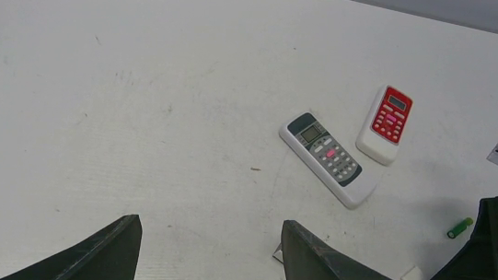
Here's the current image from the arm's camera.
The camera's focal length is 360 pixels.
1. Would the green-yellow battery at x=466, y=222 have to move leftward in the image to sit directly above or below the white remote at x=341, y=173?
yes
2. If something were placed exactly halfway between the green-yellow battery at x=466, y=222 and the white remote, would it appear to the left of the green-yellow battery at x=466, y=222?
yes
